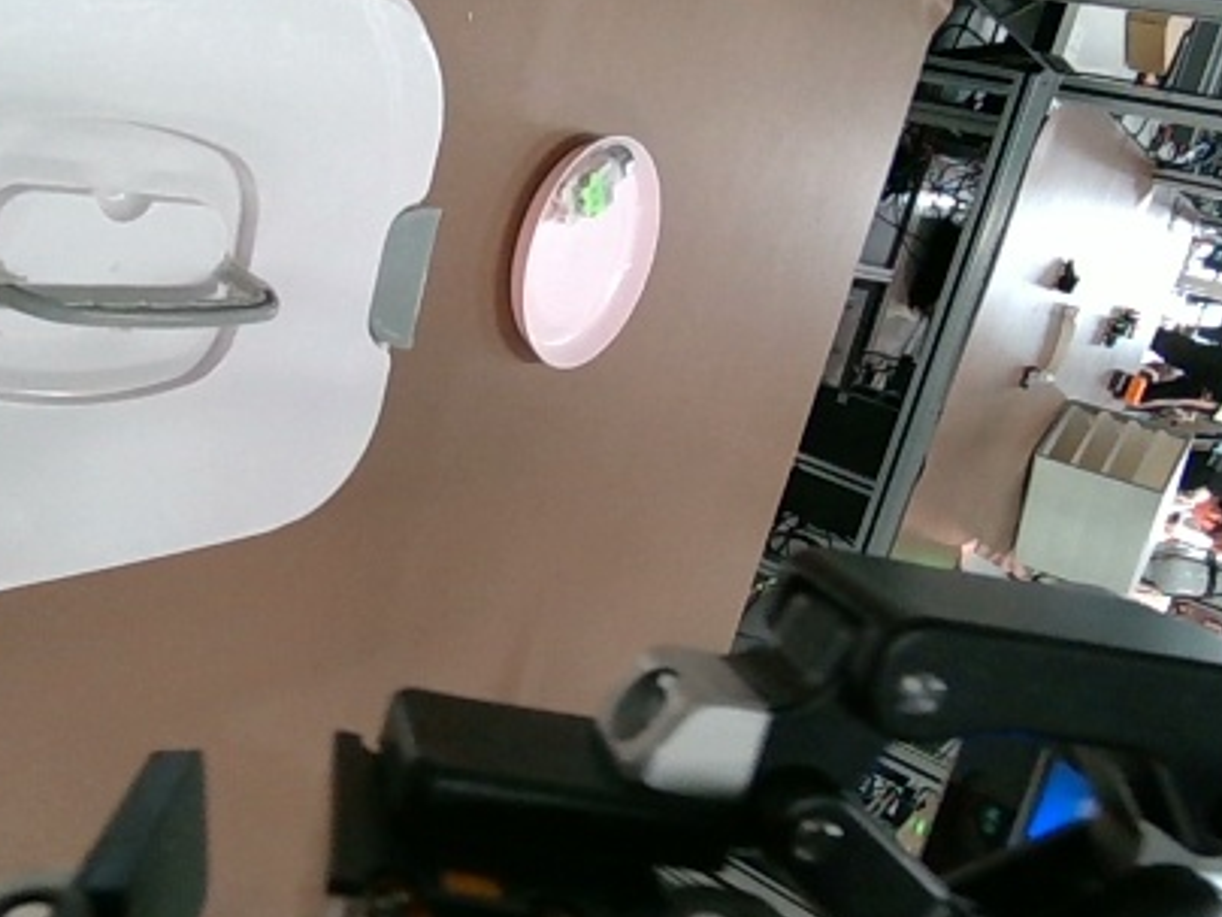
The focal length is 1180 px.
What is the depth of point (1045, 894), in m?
0.13
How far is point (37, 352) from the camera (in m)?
0.39
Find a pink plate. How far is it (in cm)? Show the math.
Position in the image: (591, 234)
Opposite edges: (547, 364), (623, 137)
Apparent span = sqrt((623 - 547)**2 + (364 - 137)**2) = 239 px
Actual span ~ 18.1 cm
Depth = focal length * actual span / apparent span = 1180 * 18.1 / 239 = 89.4 cm
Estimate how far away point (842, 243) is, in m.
1.36
